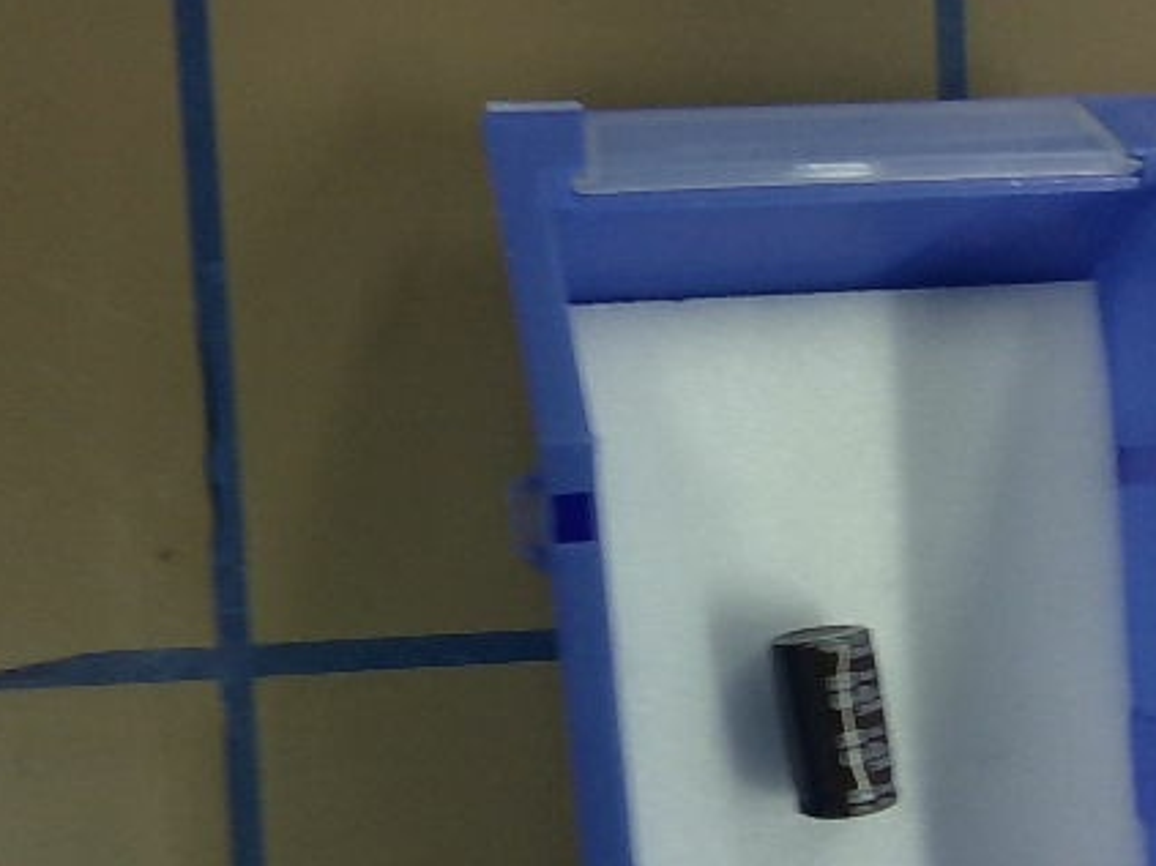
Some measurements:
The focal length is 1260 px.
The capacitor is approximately 1 inch in width.
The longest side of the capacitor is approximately 2 inches.
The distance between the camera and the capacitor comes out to 15 inches.
